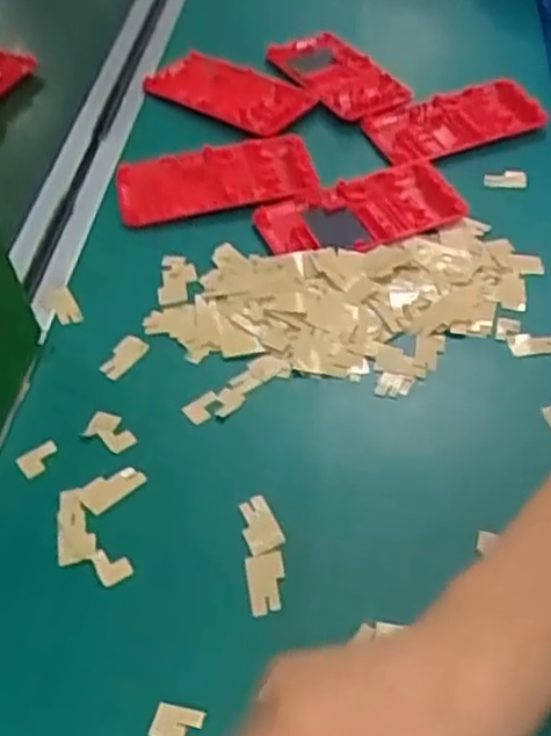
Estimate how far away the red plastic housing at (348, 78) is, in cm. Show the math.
Edge pixels: (267, 52), (412, 99)
Actual size ≈ 11.6 cm
Apparent size = √((412 − 267)² + (99 − 52)²) = 152 px
Focal length ≈ 830 px
Depth = focal length × actual size / apparent size = 830 × 11.6 / 152 = 63.3 cm
